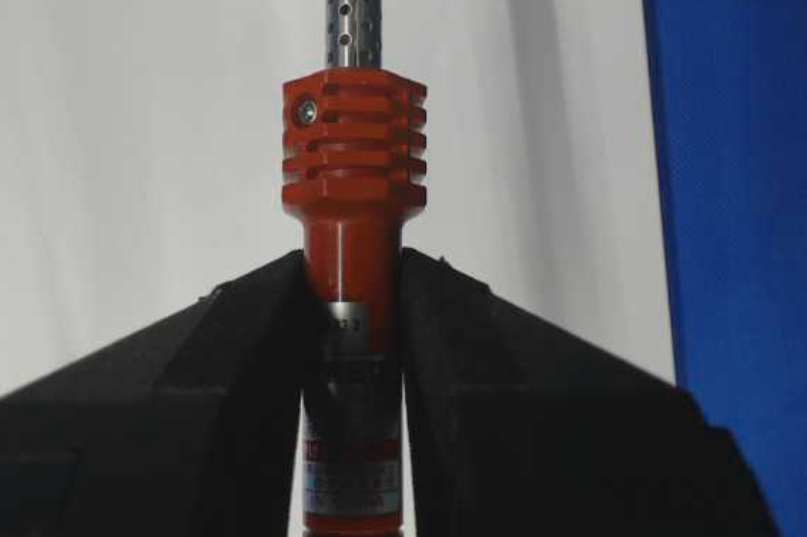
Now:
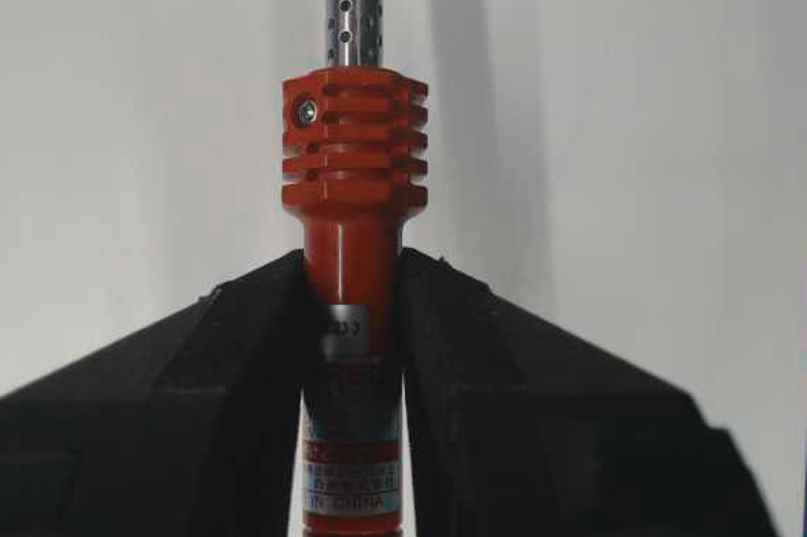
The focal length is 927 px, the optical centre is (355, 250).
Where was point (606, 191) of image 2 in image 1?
[467, 114]
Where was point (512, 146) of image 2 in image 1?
hidden
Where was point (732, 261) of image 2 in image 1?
[582, 168]
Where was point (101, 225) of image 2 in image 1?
[36, 168]
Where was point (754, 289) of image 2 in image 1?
[605, 192]
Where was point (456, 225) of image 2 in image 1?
hidden
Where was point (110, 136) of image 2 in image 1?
[38, 91]
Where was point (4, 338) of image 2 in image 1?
out of view
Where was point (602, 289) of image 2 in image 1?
[472, 199]
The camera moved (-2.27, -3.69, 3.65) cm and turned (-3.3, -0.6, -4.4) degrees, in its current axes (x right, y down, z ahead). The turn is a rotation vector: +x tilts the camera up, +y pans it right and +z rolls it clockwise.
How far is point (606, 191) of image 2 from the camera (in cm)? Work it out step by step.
Match in image 1: (467, 114)
Lens distortion: small
Without the rotation = (467, 114) rotated by (3.3, 0.6, 4.4) degrees = (490, 68)
Disparity in y = 68 - 191 = -123 px
Pixels from centre = 68 - 250 = -182 px
Depth = (focal length * move down - pixels from centre * move ahead) / disparity = (927 * (-3.69) - (-182) * 3.65) / (-123) = (-3420.63 - (-664.3)) / (-123) = -2756.33 / (-123) = 22.4 cm
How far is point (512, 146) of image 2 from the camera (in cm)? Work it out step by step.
Match in image 1: hidden, so can't triangulate
Depth by eye: about 21.9 cm
